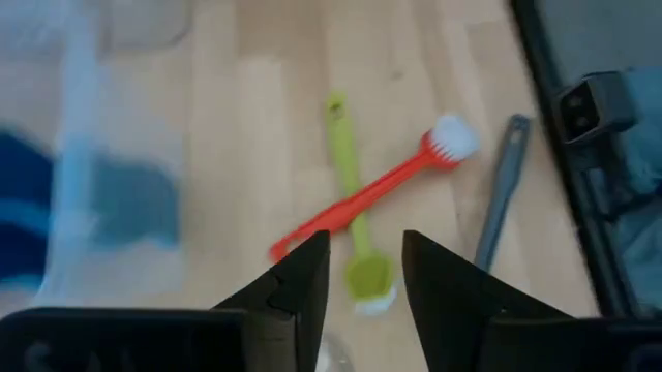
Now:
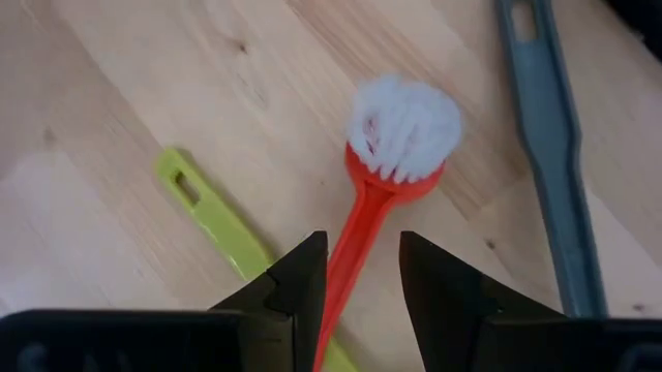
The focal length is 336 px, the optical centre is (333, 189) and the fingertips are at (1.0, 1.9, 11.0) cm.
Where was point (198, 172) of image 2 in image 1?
[347, 108]
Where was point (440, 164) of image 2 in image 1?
[459, 160]
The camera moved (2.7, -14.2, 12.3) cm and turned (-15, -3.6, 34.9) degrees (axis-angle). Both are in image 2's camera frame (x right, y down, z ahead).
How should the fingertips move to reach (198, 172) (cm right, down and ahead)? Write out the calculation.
Match in image 1: (347, 108)
Lens distortion: small
With the camera's turn undone = (347, 108) rotated by (15, 3.6, -34.9) degrees = (288, 13)
Shift in y = 13 − 172 = -159 px
Pixels from centre = 13 − 189 = -176 px
Depth = (focal length × move down − pixels from centre × move ahead) ÷ shift = (336 × (-14.2) − (-176) × 12.3) ÷ (-159) = (-4771.2 − (-2164.8)) ÷ (-159) = -2606.4 ÷ (-159) = 16.4 cm
Right of the camera = (x − centre x) × depth ÷ focal length = (198 − 333) × 16.4 ÷ 336 = -6.6 cm
Down from the camera = (y − centre y) × depth ÷ focal length = (172 − 189) × 16.4 ÷ 336 = -0.8 cm
From the fingertips = (right, down, depth) − fingertips = (-6.6, -0.8, 16.4) − (1.0, 1.9, 11.0) = (-7.6, -2.7, 5.4) cm
Between the fingers? no
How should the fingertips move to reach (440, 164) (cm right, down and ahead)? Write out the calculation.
Match in image 1: (459, 160)
Lens distortion: small
With the camera's turn undone = (459, 160) rotated by (15, 3.6, -34.9) degrees = (423, -13)
Shift in y = -13 − 164 = -177 px
Pixels from centre = -13 − 189 = -202 px
Depth = (focal length × move down − pixels from centre × move ahead) ÷ shift = (336 × (-14.2) − (-202) × 12.3) ÷ (-177) = (-4771.2 − (-2484.6)) ÷ (-177) = -2286.6 ÷ (-177) = 12.9 cm
Right of the camera = (x − centre x) × depth ÷ focal length = (440 − 333) × 12.9 ÷ 336 = 4.1 cm
Down from the camera = (y − centre y) × depth ÷ focal length = (164 − 189) × 12.9 ÷ 336 = -1.0 cm
From the fingertips = (right, down, depth) − fingertips = (4.1, -1.0, 12.9) − (1.0, 1.9, 11.0) = (3.1, -2.9, 1.9) cm
Between the fingers? no
